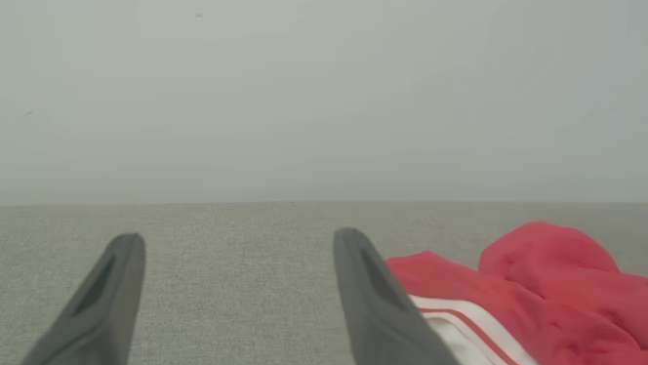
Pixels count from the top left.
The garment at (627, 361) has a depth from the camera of 231 mm.
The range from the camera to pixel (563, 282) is 266 mm.
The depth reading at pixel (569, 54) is 671 mm.
